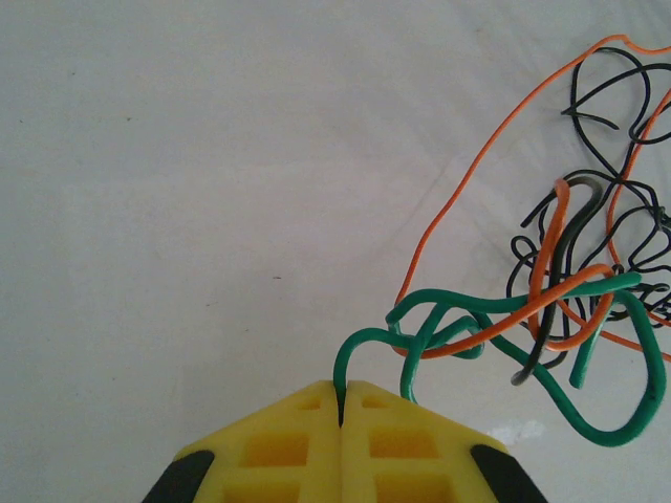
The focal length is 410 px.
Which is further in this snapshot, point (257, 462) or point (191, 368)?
point (191, 368)

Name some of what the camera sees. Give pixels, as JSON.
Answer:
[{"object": "green strand", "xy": [503, 307]}]

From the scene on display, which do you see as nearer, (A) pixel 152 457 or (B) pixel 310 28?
(A) pixel 152 457

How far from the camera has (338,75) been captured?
166mm

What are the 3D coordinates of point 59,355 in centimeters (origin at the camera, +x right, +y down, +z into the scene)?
(-9.3, 3.5, 13.6)

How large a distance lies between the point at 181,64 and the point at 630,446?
24.0cm

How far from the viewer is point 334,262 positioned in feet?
0.517

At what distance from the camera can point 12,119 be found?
142 millimetres

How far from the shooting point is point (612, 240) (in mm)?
182

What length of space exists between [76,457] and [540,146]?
0.704 ft

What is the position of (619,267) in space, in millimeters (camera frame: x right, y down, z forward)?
(124, 7, 179)

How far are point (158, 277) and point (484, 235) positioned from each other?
0.128 meters

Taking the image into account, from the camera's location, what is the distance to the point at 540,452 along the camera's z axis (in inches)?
6.50

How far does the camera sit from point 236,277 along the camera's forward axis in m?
0.150

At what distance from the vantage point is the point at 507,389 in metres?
0.165

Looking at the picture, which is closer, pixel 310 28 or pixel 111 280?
pixel 111 280

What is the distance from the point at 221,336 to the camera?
0.482 feet

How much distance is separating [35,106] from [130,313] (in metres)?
0.081
